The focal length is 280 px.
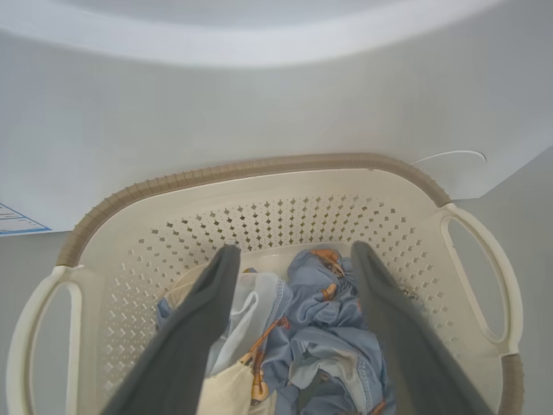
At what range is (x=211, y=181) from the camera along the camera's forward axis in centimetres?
23.2

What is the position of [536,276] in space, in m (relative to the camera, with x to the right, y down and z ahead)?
(0.327, 0.088, 0.326)

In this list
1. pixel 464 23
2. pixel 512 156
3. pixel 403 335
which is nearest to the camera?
pixel 403 335

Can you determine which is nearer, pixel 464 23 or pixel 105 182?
pixel 464 23

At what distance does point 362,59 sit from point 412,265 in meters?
0.191

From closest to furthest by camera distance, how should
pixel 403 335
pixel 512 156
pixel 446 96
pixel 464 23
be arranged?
pixel 403 335 → pixel 464 23 → pixel 446 96 → pixel 512 156

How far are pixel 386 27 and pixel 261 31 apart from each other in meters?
0.067

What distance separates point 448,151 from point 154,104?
24.1cm

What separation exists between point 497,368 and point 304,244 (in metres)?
0.204

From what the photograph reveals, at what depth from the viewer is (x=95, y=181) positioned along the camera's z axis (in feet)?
0.784

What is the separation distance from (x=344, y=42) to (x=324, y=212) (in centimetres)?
17.3

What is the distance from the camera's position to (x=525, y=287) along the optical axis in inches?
12.63

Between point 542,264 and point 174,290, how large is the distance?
17.85 inches

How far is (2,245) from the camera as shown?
1.177ft

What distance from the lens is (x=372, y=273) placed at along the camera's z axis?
0.266ft

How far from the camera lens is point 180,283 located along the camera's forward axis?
0.324m

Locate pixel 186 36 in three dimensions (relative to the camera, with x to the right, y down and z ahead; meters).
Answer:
(-0.046, -0.089, 0.148)

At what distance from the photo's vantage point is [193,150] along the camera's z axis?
0.708ft

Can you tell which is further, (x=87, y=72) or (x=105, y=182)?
(x=105, y=182)

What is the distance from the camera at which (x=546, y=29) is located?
0.452 feet

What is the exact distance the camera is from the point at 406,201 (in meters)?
0.241

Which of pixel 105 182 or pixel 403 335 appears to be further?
pixel 105 182

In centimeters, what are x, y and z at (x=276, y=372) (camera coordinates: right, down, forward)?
(0.0, 13.2, 23.1)
